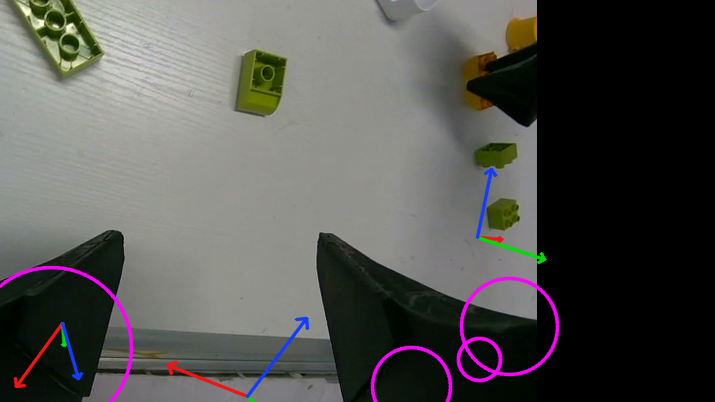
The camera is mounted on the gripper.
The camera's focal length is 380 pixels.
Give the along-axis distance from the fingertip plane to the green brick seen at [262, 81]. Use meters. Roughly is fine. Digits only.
0.19
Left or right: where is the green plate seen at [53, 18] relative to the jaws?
left
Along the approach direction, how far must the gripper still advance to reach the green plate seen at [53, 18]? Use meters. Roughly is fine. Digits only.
0.17
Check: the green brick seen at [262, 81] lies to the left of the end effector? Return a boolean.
False
